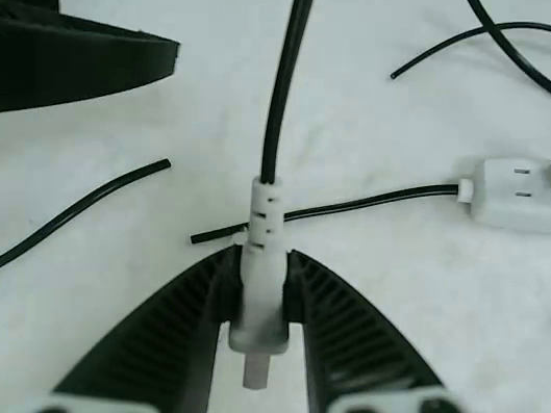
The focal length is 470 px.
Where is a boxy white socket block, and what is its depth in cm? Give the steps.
Position in the image: (515, 189)
Edges: (529, 231), (534, 161)
Apparent size = √((534 − 529)² + (231 − 161)²) = 70 px
Physical size ≈ 3.6 cm
Depth = focal length × physical size / apparent size = 470 × 3.6 / 70 = 24.2 cm
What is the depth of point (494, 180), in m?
0.231
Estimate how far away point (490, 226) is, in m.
0.232
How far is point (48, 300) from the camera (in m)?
0.224
